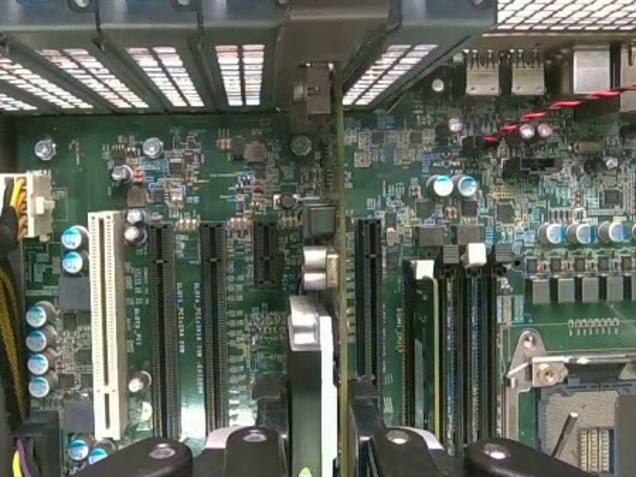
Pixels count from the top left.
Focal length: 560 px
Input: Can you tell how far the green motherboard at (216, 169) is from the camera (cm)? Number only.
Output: 22
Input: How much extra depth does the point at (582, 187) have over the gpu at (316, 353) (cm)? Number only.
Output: 8
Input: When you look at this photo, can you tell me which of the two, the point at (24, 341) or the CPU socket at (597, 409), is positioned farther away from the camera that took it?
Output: CPU socket at (597, 409)
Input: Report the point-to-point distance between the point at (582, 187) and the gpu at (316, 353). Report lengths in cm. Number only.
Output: 15
